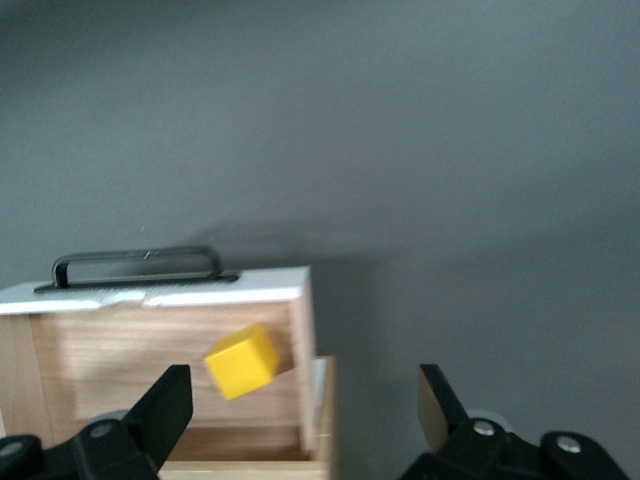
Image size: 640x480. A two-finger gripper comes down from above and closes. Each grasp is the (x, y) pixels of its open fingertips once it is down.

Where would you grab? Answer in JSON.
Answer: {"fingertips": [[215, 333], [279, 375]]}

